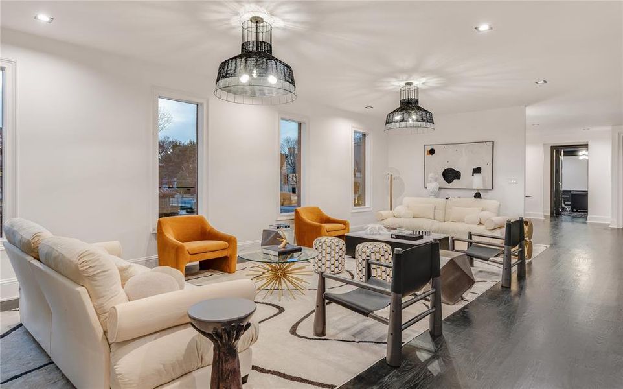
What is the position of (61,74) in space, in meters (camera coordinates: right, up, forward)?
(-2.82, 1.36, 4.09)

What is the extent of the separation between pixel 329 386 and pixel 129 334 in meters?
1.12

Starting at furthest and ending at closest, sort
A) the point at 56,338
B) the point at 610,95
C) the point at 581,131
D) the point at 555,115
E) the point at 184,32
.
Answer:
the point at 581,131 → the point at 555,115 → the point at 610,95 → the point at 184,32 → the point at 56,338

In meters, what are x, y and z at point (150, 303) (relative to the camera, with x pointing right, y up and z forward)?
(-0.76, -0.52, 1.72)

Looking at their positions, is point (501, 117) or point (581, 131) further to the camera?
point (581, 131)

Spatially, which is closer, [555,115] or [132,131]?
[132,131]

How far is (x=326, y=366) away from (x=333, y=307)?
1090 mm

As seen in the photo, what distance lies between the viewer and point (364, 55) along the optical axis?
442 centimetres

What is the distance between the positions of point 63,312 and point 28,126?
2.87m

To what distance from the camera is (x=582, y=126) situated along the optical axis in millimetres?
9797

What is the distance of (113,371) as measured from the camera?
1644 mm

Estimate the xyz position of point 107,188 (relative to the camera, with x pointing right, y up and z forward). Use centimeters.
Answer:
(-250, 7, 445)

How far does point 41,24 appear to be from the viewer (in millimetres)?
3627

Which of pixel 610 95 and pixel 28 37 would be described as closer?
pixel 28 37

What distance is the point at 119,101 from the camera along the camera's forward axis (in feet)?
14.9

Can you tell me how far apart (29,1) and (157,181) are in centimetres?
233

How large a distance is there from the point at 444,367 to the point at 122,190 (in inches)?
162

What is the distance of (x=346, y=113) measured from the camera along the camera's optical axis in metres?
7.92

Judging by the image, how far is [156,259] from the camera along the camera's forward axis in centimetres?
491

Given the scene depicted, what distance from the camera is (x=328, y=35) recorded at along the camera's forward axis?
3.84 meters

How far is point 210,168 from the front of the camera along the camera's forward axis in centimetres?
541

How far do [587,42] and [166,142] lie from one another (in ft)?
17.4

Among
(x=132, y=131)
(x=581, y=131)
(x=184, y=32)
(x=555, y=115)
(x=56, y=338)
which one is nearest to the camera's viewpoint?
(x=56, y=338)
